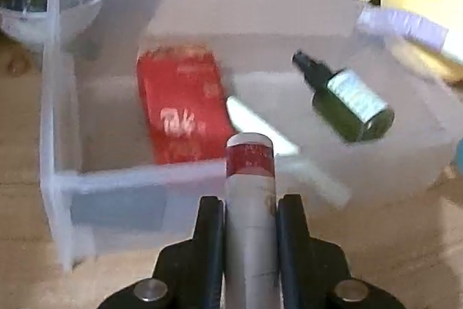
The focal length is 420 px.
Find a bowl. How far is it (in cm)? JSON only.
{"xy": [33, 16], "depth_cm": 26.0}
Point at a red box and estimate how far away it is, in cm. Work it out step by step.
Location: (181, 105)
Opposite edges: (144, 113), (226, 95)
Size in pixels = √((226 - 144)² + (113 - 95)²) = 84 px
Real size ≈ 5.7 cm
Depth = focal length · real size / size in pixels = 420 · 5.7 / 84 = 28.5 cm
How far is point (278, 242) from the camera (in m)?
0.109
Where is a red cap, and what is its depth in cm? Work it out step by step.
Location: (251, 158)
Opposite edges: (226, 155), (273, 155)
Size in pixels = 273 - 226 = 47 px
Real size ≈ 1.5 cm
Depth = focal length · real size / size in pixels = 420 · 1.5 / 47 = 13.4 cm
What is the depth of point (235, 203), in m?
0.115
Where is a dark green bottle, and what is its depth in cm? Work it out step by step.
Location: (346, 98)
Opposite edges: (319, 116), (357, 75)
Size in pixels = √((357 - 319)² + (116 - 75)²) = 56 px
Real size ≈ 4.2 cm
Depth = focal length · real size / size in pixels = 420 · 4.2 / 56 = 31.5 cm
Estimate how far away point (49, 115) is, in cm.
16.8
